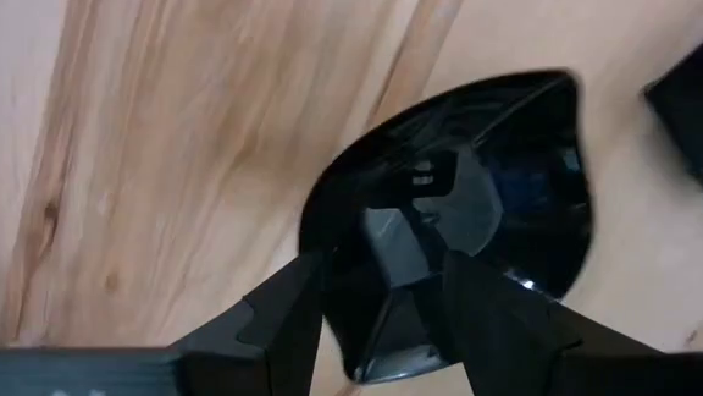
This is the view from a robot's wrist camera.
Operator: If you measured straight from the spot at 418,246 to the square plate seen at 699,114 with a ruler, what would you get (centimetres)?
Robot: 10.8cm
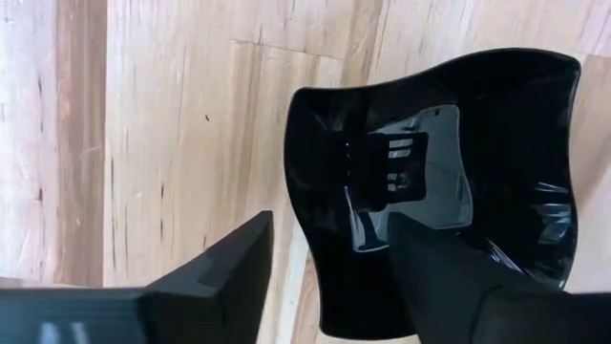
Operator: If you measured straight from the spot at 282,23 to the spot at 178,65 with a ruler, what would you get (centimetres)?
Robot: 4.2cm
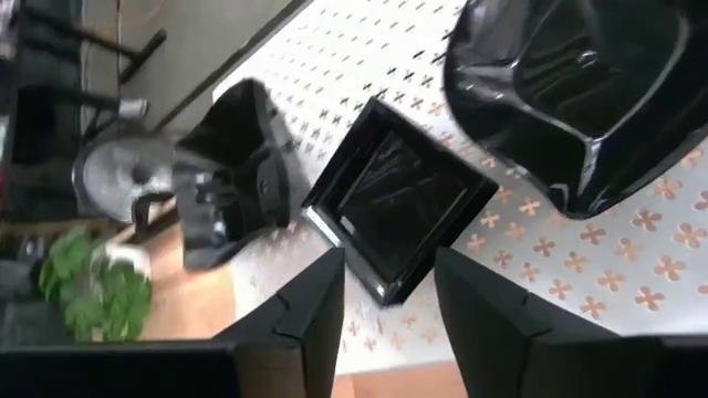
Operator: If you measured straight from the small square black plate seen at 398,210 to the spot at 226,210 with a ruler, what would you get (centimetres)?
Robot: 12.2cm
